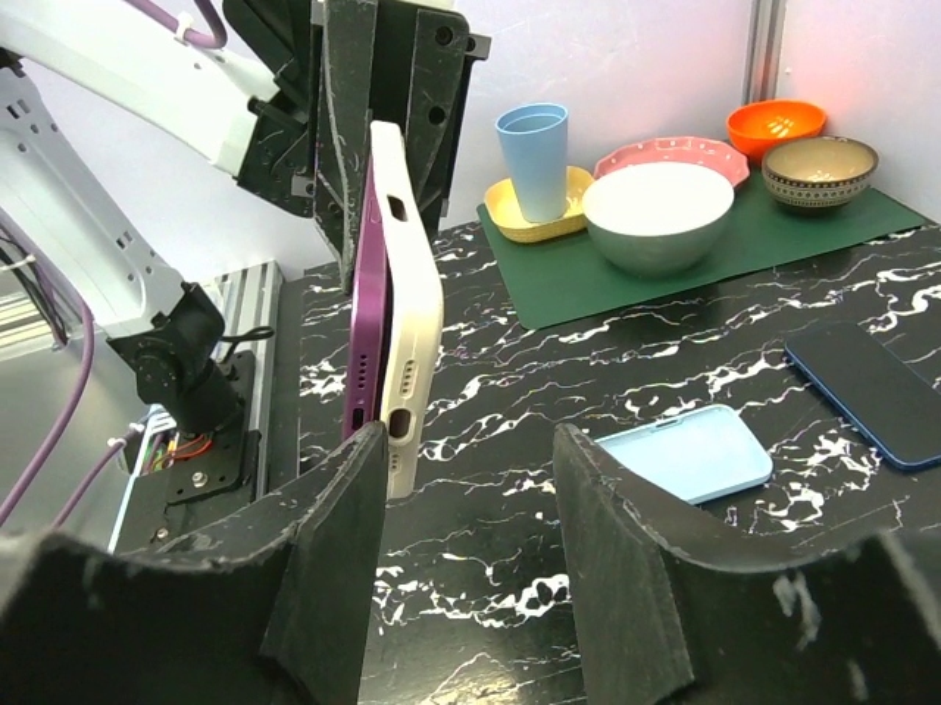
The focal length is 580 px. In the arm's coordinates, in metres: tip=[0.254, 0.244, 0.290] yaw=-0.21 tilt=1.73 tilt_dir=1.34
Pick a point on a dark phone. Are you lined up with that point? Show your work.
Dark phone: pixel (869, 389)
Spot straight below the gripper: below the picture
Error right in the picture ~ 0.280 m
Error up in the picture ~ 0.232 m
Picture right, in the arm's axes = (cos(yaw), sin(yaw)) = (cos(-0.21), sin(-0.21)) = (0.978, -0.208)
Picture up, in the arm's axes = (-sin(yaw), cos(yaw)) = (0.208, 0.978)
Move = error right * picture right + error up * picture up = 0.280 * (0.978, -0.208) + 0.232 * (0.208, 0.978) = (0.322, 0.169) m
Target = tip + move = (0.254, 0.244) + (0.322, 0.169) = (0.576, 0.413) m
Distance to move = sqrt(0.322**2 + 0.169**2) = 0.364 m
Lined up (within 0.02 m)? 0.364 >= 0.02, so no
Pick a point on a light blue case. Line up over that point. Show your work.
Light blue case: pixel (682, 453)
Spot straight below the gripper: below the picture
Error right in the picture ~ 0.124 m
Error up in the picture ~ 0.197 m
Picture right, in the arm's axes = (cos(yaw), sin(yaw)) = (cos(-0.21), sin(-0.21)) = (0.978, -0.208)
Picture up, in the arm's axes = (-sin(yaw), cos(yaw)) = (0.208, 0.978)
Move = error right * picture right + error up * picture up = 0.124 * (0.978, -0.208) + 0.197 * (0.208, 0.978) = (0.162, 0.167) m
Target = tip + move = (0.254, 0.244) + (0.162, 0.167) = (0.416, 0.411) m
Distance to move = sqrt(0.162**2 + 0.167**2) = 0.233 m
Lined up before moving (within 0.02 m)? 0.233 >= 0.02, so no
